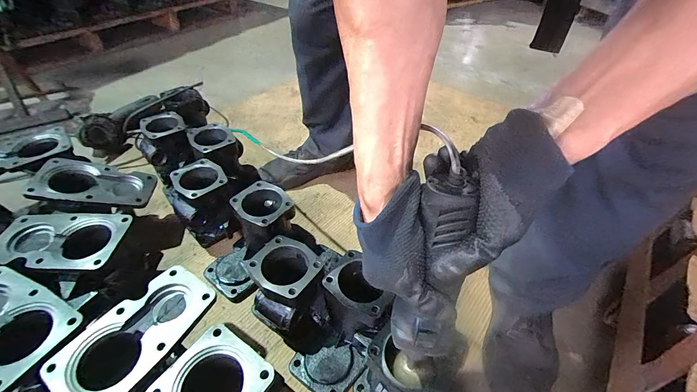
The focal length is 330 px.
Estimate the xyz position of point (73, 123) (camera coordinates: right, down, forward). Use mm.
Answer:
(-798, -209, 956)

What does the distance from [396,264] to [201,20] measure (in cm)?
170.5

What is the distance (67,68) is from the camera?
3.922ft

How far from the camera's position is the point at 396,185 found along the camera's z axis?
0.280 m

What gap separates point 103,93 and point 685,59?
1.423 metres

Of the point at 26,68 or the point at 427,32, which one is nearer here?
the point at 427,32

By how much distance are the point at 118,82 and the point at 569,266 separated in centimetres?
146.6

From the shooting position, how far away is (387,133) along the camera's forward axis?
0.271 metres

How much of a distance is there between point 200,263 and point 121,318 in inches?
8.20

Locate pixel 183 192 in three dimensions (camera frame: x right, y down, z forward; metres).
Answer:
(-0.310, -0.007, 0.618)

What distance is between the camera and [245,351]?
1.345 ft

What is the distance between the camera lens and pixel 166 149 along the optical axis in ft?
2.466

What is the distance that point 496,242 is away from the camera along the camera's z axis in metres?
0.248

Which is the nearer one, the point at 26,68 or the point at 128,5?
the point at 26,68

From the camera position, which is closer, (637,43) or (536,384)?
(637,43)

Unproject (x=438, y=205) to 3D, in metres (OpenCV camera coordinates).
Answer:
(0.074, 0.007, 0.270)

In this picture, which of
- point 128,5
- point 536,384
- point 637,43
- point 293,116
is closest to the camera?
point 637,43

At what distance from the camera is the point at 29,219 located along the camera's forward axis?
553 millimetres

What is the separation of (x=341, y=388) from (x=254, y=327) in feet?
0.579

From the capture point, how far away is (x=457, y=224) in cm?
27.0

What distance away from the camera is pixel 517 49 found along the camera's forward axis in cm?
157.4

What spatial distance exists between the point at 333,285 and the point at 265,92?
891 mm

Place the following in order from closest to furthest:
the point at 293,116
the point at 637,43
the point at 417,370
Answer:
the point at 637,43 < the point at 417,370 < the point at 293,116
